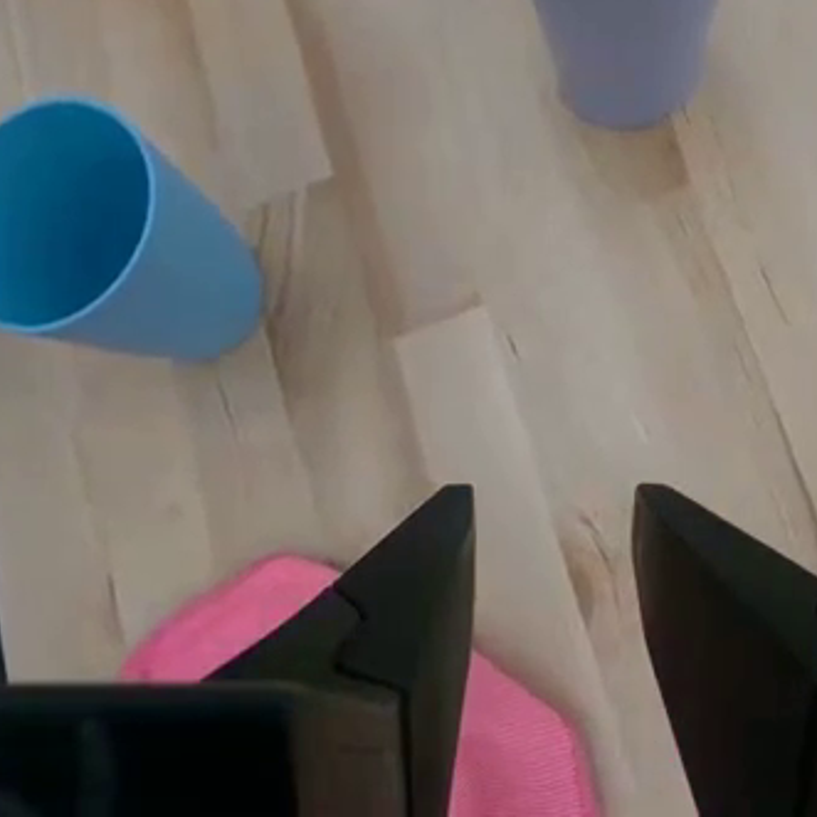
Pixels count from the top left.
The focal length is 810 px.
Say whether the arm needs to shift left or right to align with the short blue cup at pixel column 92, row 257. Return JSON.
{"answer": "left"}
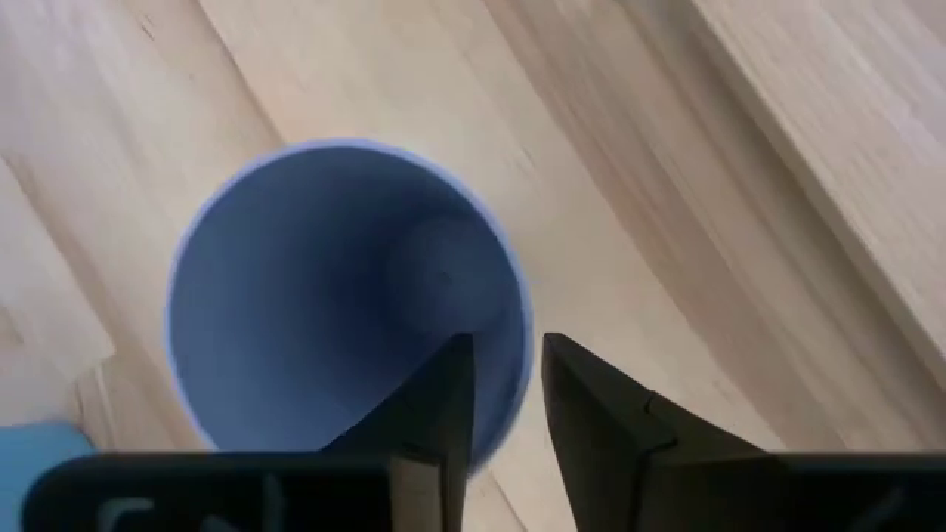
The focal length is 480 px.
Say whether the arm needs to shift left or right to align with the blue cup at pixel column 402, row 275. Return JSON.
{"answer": "left"}
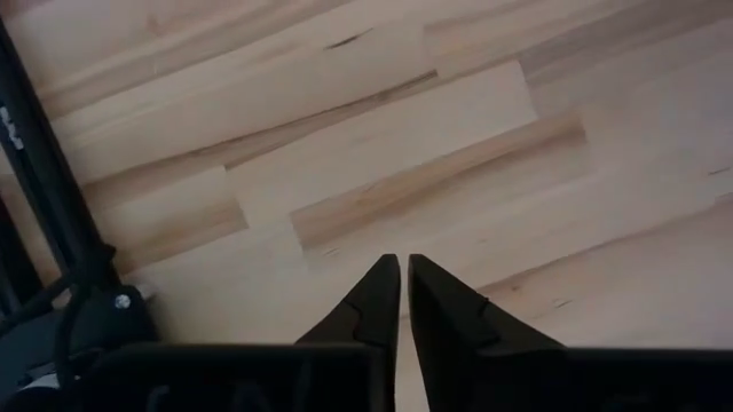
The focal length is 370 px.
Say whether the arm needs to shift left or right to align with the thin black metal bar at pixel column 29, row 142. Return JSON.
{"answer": "left"}
